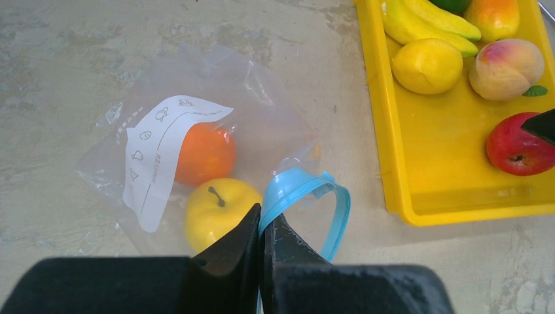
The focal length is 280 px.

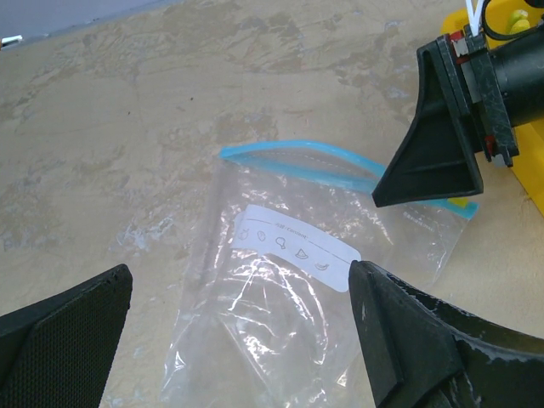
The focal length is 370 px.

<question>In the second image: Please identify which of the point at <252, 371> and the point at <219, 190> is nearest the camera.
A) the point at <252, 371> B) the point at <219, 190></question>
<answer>A</answer>
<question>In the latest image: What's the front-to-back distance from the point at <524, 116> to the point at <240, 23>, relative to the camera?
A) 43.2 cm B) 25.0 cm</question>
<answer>B</answer>
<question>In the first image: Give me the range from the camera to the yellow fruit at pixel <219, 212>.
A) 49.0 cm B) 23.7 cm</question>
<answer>B</answer>
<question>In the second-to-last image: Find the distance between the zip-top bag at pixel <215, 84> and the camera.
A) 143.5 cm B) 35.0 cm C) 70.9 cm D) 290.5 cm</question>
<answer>B</answer>
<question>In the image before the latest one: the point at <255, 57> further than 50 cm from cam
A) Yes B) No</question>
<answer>B</answer>
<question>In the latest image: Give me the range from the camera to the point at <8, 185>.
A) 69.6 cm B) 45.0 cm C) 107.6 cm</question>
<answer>B</answer>
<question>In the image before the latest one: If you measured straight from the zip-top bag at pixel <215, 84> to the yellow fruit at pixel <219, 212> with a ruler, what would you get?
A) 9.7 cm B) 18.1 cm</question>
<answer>B</answer>
